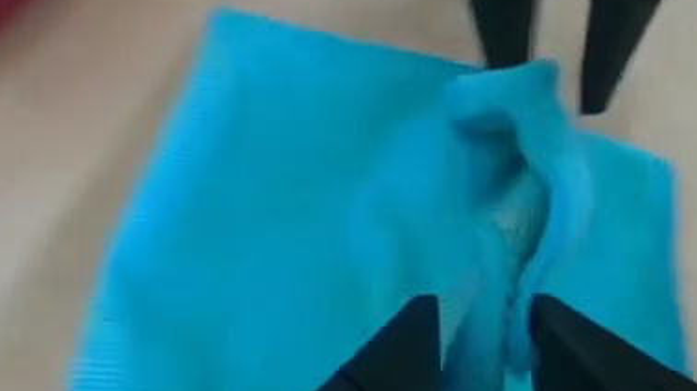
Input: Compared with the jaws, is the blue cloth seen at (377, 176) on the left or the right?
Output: Left, I think.
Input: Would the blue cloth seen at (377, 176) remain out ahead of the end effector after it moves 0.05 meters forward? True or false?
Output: true
